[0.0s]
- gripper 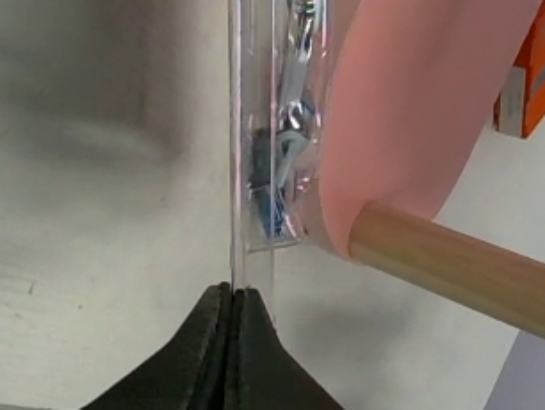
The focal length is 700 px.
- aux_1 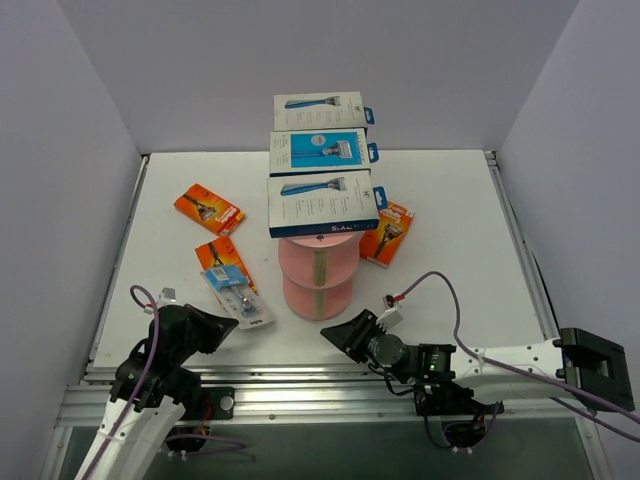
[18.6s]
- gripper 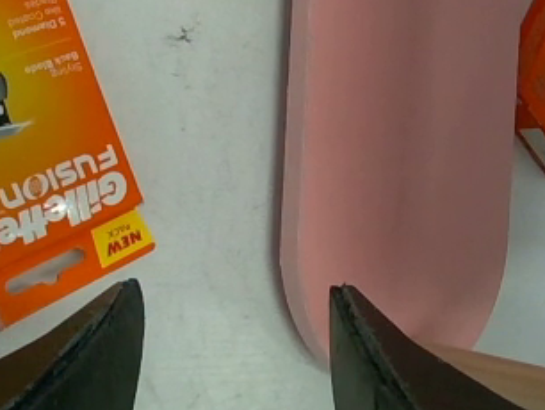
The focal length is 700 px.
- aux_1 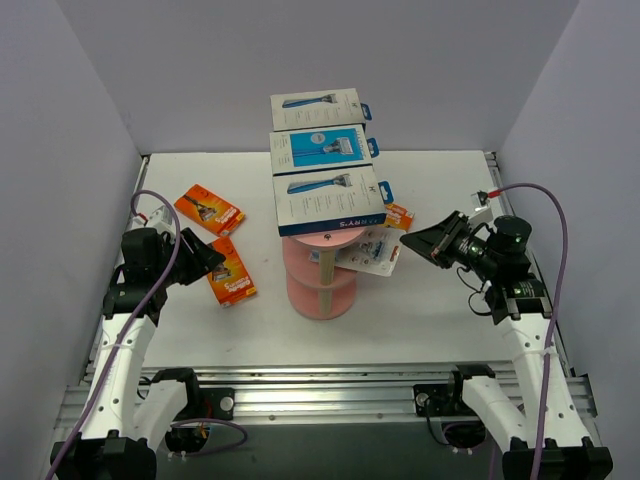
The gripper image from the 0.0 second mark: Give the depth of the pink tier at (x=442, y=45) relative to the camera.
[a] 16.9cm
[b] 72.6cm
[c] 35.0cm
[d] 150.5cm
[c] 35.0cm
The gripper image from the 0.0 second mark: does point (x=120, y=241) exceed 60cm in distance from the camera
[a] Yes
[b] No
[b] No
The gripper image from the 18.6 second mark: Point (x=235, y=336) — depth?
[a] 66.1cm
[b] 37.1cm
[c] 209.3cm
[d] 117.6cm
[b] 37.1cm
